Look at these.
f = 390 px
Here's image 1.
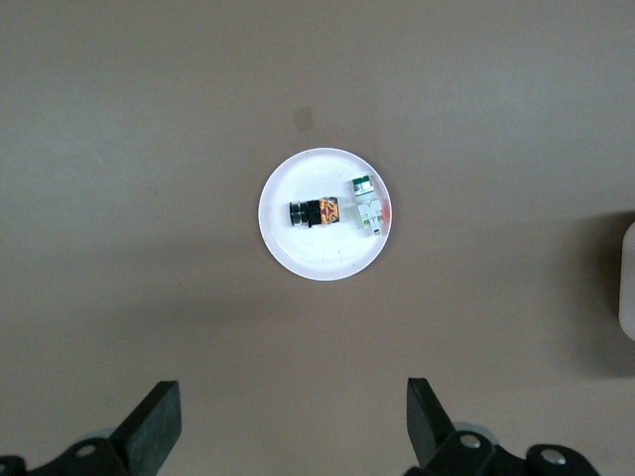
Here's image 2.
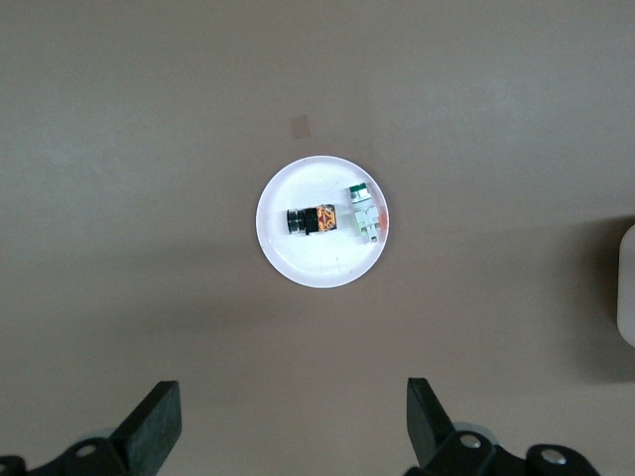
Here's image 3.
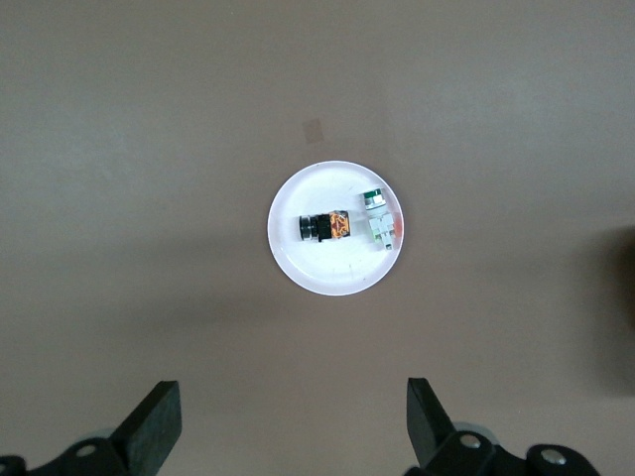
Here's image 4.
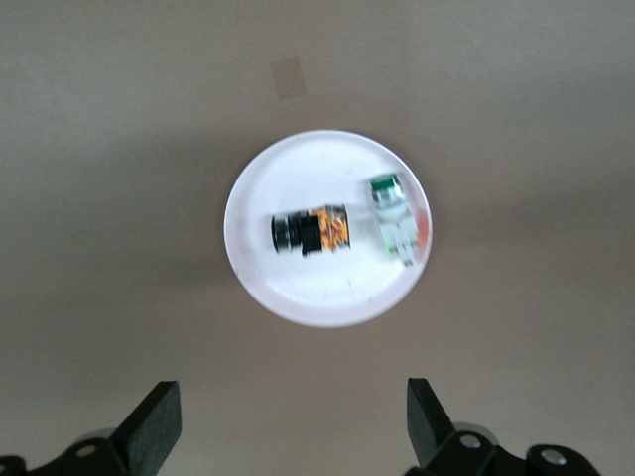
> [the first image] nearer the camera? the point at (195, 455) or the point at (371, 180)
point at (371, 180)
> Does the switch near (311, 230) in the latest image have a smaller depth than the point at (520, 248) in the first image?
yes
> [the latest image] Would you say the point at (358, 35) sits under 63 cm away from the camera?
yes
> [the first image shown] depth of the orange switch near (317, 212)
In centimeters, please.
52.0
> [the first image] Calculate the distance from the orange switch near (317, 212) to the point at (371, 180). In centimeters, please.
8.7
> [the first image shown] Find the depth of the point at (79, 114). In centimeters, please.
53.1
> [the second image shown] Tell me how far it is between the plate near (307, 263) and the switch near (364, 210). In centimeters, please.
11.6
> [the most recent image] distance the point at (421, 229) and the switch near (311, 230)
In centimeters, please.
9.8
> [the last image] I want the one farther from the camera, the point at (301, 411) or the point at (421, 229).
point at (301, 411)
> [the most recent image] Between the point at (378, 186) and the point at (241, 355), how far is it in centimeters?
23.3
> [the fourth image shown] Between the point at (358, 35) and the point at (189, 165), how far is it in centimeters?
17.9
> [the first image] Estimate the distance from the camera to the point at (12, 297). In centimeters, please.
58.2
